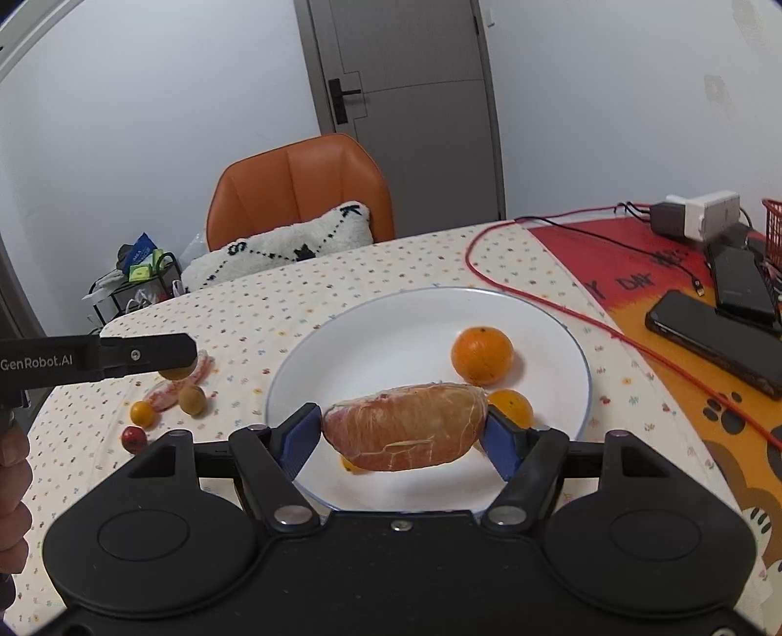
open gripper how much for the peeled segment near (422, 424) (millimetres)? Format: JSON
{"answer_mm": 29}

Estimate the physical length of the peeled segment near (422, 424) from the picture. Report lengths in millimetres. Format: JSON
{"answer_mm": 57}

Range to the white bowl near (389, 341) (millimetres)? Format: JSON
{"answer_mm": 297}

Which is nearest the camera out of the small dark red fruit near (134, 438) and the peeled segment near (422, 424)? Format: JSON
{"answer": "peeled segment"}

